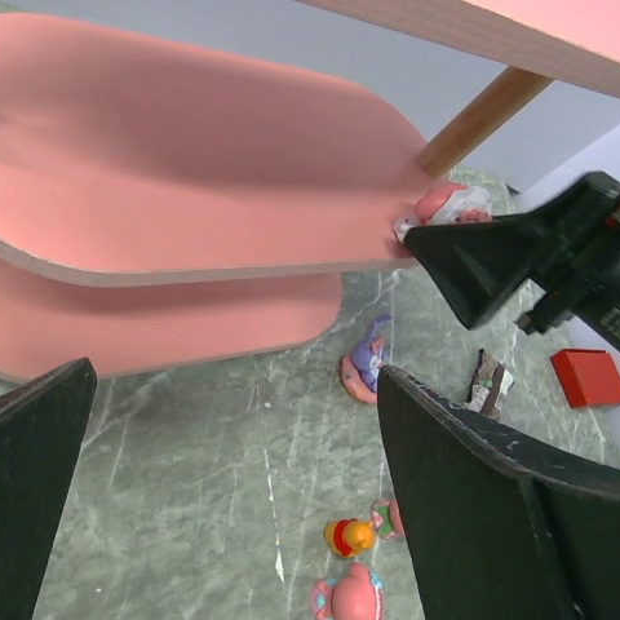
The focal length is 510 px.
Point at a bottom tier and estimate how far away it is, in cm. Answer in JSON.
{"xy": [20, 323], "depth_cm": 38.0}
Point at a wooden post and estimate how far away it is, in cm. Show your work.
Location: (510, 91)
Opposite edges: (470, 104), (494, 131)
Span in the image = sqrt((494 - 470)^2 + (131 - 104)^2) = 36 px
Actual span: about 2.8 cm
Depth = focal length * actual span / span in the image = 510 * 2.8 / 36 = 39.7 cm
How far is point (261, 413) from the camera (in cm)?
47.8
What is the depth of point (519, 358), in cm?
71.6
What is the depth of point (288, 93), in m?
0.383
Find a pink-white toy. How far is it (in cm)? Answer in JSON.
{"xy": [353, 597], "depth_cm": 38.7}
